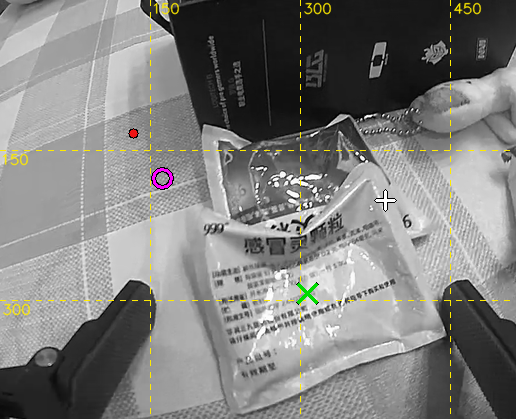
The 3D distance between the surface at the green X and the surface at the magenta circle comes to 8.4 cm.
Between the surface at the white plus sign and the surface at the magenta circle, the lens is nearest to the surface at the white plus sign.
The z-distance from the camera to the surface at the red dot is 16.8 cm.
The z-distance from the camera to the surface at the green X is 10.7 cm.
